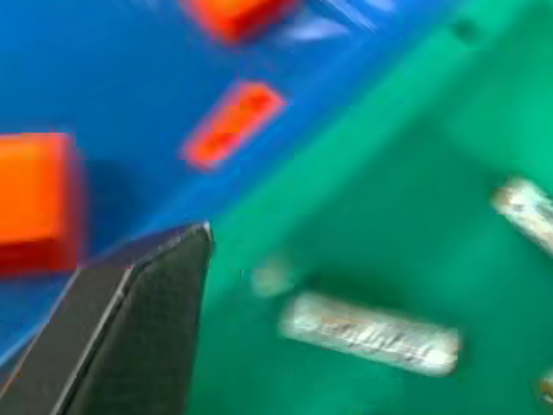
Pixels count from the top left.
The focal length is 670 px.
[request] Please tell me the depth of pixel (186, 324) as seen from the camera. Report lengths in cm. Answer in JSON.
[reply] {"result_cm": 8.9}
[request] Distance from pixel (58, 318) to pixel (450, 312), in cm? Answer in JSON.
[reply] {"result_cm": 14.9}
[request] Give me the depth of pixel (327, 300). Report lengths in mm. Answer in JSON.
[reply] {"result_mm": 193}
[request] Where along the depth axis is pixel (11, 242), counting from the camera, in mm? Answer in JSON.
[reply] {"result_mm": 174}
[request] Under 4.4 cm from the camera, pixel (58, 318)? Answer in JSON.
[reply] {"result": false}
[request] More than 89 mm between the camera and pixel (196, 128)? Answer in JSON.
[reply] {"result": true}
